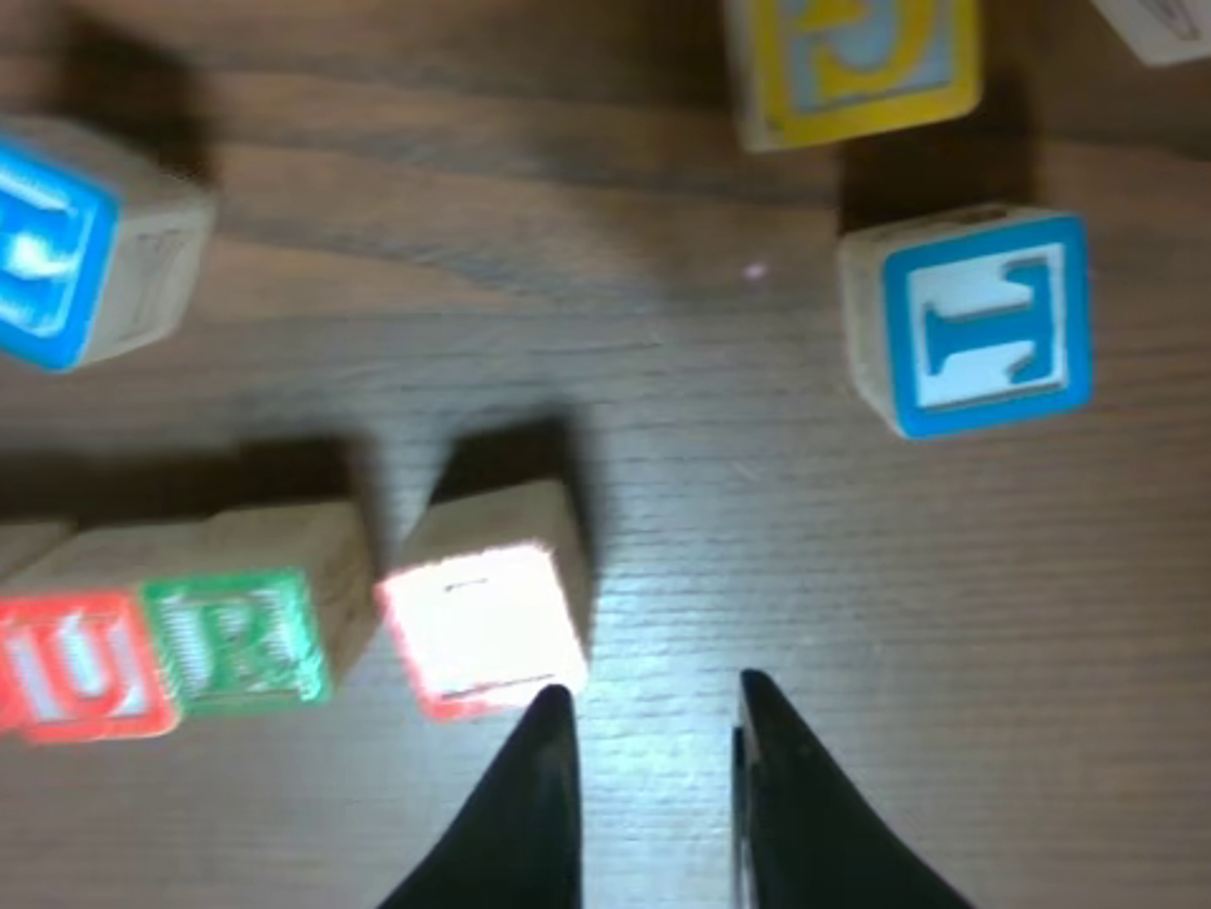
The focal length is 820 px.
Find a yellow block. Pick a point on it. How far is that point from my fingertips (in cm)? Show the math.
Where the fingertips would meet: at (633, 751), depth ~ 9.5 cm
Yellow block: at (864, 64), depth ~ 11.3 cm
Ahead = object depth - fingertip depth = 11.3 - 9.5 = 1.8 cm
Right of the fingertips ~ 3.2 cm
Down from the fingertips ~ -8.8 cm
Straight-line distance = sqrt(ahead**2 + right**2 + down**2) = sqrt(1.8**2 + 3.2**2 + (-8.8)**2) = 9.5 cm
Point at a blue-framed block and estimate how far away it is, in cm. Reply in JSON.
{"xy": [1, 243], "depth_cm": 12.3}
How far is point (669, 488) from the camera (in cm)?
16.6
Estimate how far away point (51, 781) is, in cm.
19.4
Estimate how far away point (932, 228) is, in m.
0.134
